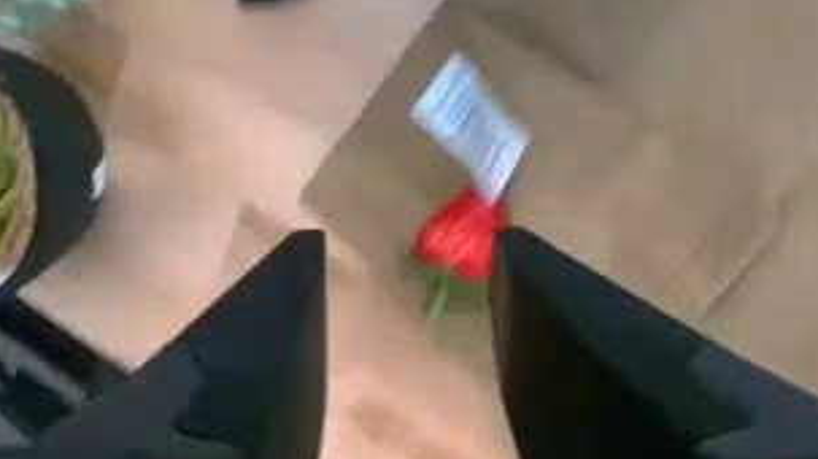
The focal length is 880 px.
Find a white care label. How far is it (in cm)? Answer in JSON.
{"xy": [476, 130], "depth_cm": 28.5}
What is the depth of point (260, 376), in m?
0.069
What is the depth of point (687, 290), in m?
0.264
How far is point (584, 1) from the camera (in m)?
0.269
